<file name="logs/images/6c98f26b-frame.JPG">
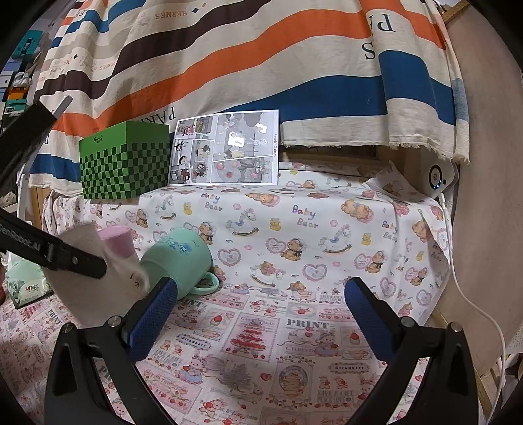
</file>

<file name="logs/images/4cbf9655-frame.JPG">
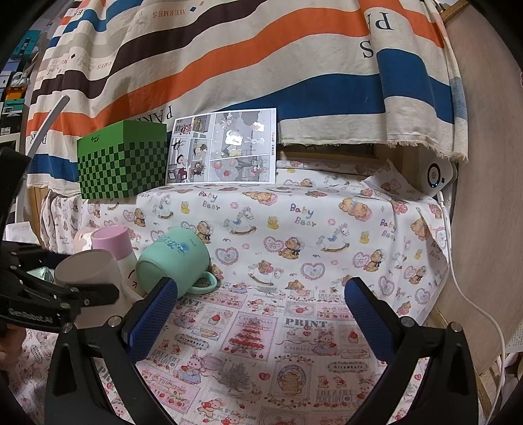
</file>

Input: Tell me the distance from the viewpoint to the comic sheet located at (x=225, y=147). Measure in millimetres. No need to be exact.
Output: roughly 367 mm
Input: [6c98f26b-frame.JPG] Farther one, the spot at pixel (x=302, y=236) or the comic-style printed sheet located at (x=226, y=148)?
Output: the comic-style printed sheet located at (x=226, y=148)
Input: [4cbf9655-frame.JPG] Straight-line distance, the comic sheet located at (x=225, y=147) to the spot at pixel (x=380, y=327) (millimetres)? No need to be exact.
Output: roughly 375 mm
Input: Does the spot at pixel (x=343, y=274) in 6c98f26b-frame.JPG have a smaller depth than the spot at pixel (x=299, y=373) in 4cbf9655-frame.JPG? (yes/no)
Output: no
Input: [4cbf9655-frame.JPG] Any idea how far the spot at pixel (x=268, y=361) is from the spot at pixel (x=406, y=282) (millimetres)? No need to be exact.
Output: roughly 257 mm
